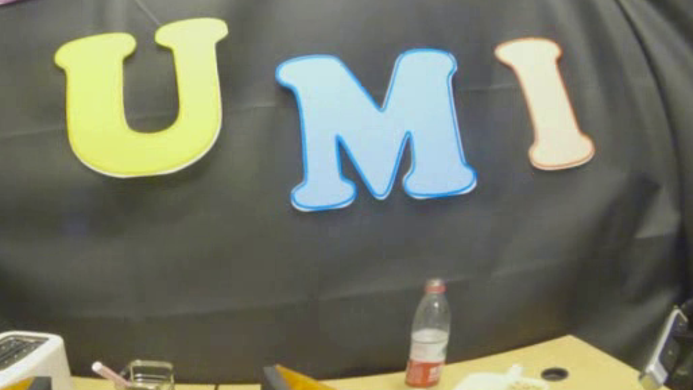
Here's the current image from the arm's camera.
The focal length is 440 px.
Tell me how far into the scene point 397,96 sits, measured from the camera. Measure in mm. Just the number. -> 855
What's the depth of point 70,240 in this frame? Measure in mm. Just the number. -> 678
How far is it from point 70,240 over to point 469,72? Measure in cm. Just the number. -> 92.2
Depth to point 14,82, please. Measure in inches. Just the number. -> 26.2
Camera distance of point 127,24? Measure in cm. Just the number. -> 73.9
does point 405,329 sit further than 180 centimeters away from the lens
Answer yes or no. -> No
